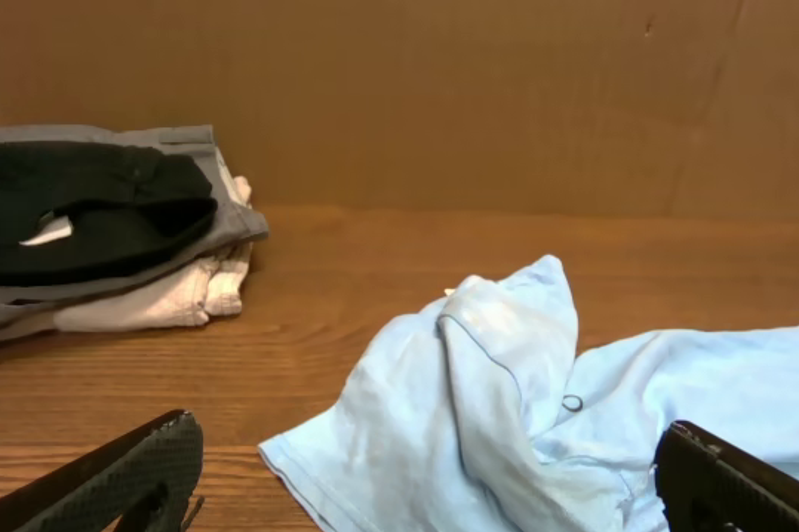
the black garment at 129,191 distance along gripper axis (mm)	289
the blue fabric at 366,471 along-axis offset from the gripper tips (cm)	12
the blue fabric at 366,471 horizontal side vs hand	left
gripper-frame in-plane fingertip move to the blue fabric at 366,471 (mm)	left: 38 / down: 152
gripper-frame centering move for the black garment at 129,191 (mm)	left: 237 / down: 38
